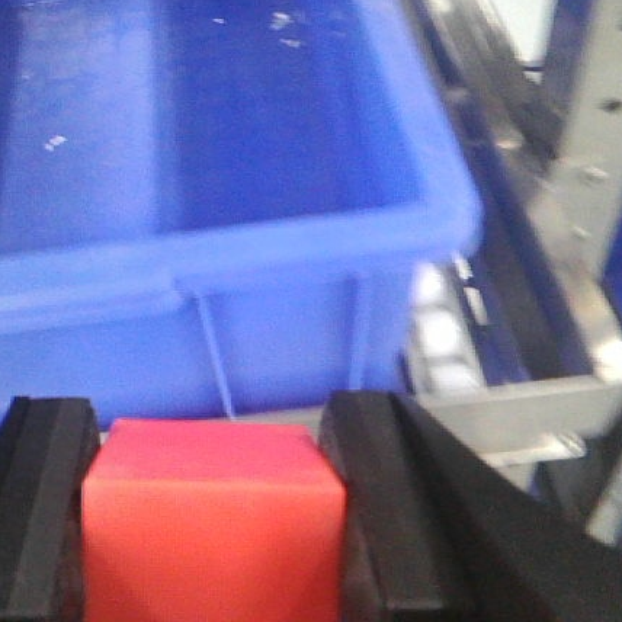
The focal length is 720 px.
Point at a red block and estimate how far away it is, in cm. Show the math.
Position in the image: (211, 520)
Opposite edges: (82, 520), (345, 520)
Span in pixels = 345 - 82 = 263 px
Real span ≈ 3.1 cm
Depth = focal length * real span / span in pixels = 720 * 3.1 / 263 = 8.5 cm
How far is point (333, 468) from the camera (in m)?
0.093
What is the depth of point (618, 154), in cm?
44.6
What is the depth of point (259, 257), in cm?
27.2
